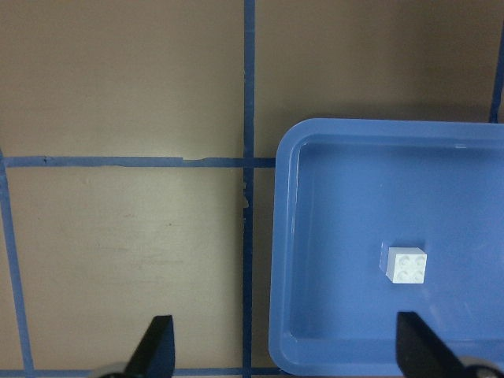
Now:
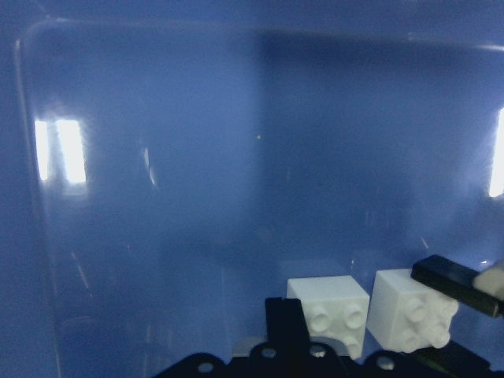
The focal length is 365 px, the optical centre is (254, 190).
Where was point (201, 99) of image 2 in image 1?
[358, 170]
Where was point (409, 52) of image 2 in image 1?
[447, 151]
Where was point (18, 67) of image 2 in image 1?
[296, 159]
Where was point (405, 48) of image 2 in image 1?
[446, 149]
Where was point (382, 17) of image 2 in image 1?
[434, 140]
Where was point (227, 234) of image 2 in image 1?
[363, 225]
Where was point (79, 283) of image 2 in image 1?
[302, 242]
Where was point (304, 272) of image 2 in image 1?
[396, 245]
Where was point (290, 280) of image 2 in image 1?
[389, 248]
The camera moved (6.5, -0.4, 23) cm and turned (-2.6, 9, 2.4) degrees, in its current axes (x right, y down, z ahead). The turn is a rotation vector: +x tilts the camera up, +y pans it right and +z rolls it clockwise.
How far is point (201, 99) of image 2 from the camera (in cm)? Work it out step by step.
Same point in image 1: (358, 170)
Lens distortion: small
Corrected for the turn = (358, 170) rotated by (2.6, -9, -2.4) degrees = (297, 151)
Disparity in x = 297 - 201 = 96 px
Pixels from centre = 297 - 254 = 43 px
Depth = (focal length * move right - pixels from centre * move ahead) / disparity = (365 * 6.5 - 43 * 23) / 96 = (2372.5 - 989) / 96 = 1383.5 / 96 = 14.4 cm
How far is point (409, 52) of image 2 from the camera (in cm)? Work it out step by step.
Same point in image 1: (447, 151)
Lens distortion: small
Corrected for the turn = (447, 151) rotated by (2.6, -9, -2.4) degrees = (378, 131)
Disparity in y = 131 - 52 = 79 px
Pixels from centre = 131 - 190 = -59 px
Depth = (focal length * move down - pixels from centre * move ahead) / disparity = (365 * (-0.4) - (-59) * 23) / 79 = (-146 - (-1357)) / 79 = 1211 / 79 = 15.3 cm
